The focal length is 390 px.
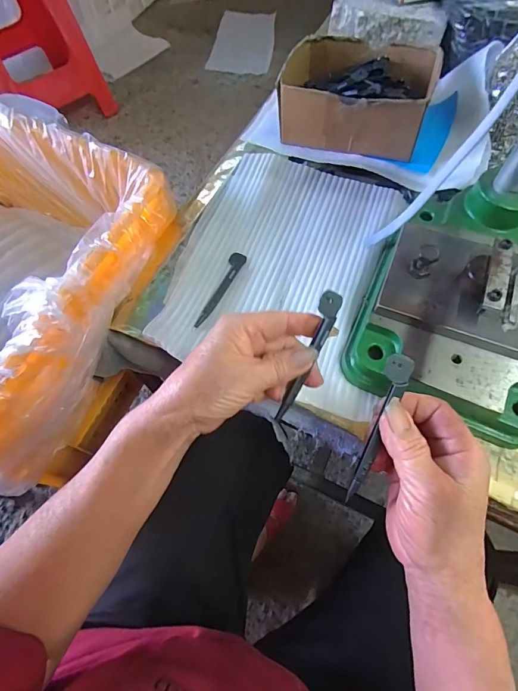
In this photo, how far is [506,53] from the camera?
39.0cm

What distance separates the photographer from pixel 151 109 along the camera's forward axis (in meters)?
1.275

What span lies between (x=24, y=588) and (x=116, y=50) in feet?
5.627

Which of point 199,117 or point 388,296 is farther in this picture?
point 199,117

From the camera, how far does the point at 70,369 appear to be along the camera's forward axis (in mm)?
364

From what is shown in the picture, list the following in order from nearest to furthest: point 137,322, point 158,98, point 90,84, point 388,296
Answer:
point 388,296, point 137,322, point 90,84, point 158,98

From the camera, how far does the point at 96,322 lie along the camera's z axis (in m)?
0.376

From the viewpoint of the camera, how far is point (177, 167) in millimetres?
1190

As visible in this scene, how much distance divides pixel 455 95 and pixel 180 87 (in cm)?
113.2

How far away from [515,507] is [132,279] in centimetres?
39.7

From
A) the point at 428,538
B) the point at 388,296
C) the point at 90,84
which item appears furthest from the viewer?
the point at 90,84

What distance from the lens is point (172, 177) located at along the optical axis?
1162 millimetres

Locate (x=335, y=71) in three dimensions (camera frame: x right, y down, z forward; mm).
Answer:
(93, -333, 480)

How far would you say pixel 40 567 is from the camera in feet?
0.796

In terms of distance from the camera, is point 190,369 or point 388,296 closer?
point 190,369

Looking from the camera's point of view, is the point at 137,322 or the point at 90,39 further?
the point at 90,39

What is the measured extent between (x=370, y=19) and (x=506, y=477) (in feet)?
1.714

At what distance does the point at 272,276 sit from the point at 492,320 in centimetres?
20.0

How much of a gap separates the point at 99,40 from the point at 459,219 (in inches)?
59.68

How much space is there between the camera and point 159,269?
1.333 ft

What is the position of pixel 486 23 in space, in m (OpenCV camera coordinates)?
(0.245, -0.347, 0.426)

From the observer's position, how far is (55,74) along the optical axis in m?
1.162

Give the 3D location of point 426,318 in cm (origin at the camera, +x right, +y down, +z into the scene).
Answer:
(13.6, -2.2, 32.2)
